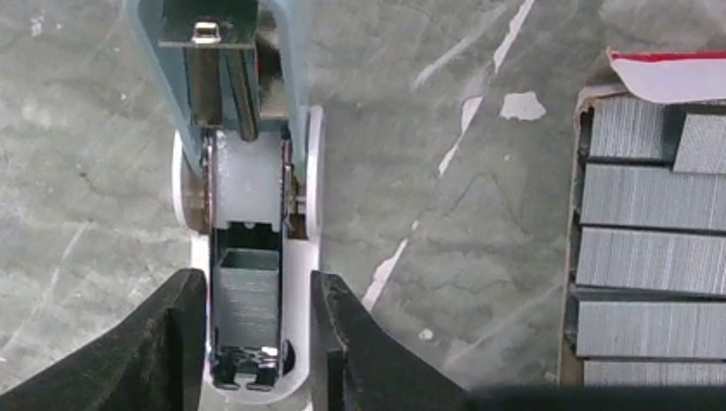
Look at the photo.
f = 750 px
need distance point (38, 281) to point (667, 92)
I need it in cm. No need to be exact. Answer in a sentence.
The distance from point (38, 281) to point (667, 92) is 14 cm.
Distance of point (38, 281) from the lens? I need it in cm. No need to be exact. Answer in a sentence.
Looking through the camera, point (38, 281) is about 17 cm away.
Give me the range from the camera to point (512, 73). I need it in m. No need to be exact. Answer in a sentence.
In camera coordinates, point (512, 73) has a depth of 0.16 m.
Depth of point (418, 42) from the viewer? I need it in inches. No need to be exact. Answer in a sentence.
The range from the camera to point (418, 42) is 6 in.
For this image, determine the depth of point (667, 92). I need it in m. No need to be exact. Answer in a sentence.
Looking through the camera, point (667, 92) is about 0.14 m away.
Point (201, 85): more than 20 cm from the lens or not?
No
